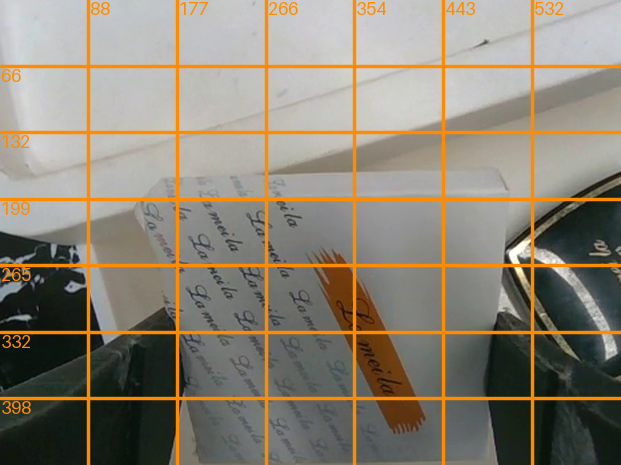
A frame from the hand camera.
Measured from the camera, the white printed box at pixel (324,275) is 4.8 inches away.
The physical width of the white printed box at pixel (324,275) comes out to 2.8 inches.
